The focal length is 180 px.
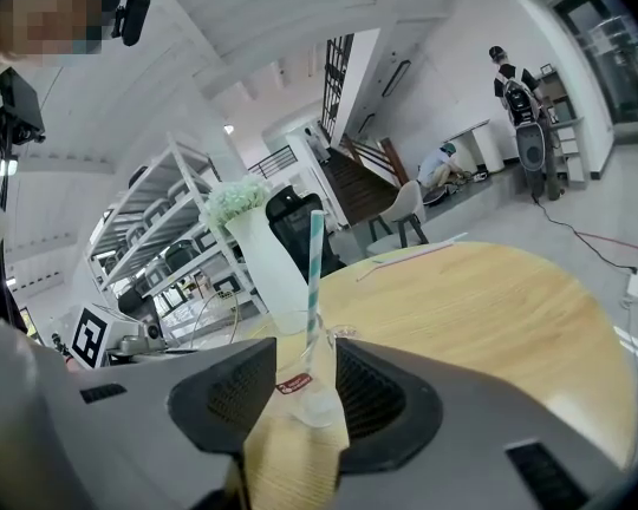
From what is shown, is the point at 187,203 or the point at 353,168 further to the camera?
the point at 353,168

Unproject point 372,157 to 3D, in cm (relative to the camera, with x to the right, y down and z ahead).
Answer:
(141.0, -248.5, 418.6)

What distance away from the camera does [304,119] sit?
5.693 metres

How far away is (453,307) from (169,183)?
2.080m

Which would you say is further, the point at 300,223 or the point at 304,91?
the point at 304,91

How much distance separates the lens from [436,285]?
0.265 metres

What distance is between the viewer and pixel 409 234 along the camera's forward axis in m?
1.261

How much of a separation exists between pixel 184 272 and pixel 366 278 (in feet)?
4.711

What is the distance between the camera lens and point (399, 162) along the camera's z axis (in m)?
3.204

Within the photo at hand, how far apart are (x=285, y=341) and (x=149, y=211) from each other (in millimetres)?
1751

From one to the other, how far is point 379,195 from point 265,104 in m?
5.083

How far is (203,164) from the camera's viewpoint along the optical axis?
1.454 metres

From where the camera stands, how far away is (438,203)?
6.826 feet

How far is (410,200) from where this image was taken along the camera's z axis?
1175 millimetres

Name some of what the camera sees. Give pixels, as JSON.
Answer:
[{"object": "teal-striped straw", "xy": [313, 262]}, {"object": "cup", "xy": [318, 398]}]

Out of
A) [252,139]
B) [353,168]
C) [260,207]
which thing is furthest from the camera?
[252,139]

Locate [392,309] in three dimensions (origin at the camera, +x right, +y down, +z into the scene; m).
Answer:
(0.116, 0.085, 0.265)

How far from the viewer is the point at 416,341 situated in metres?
0.190
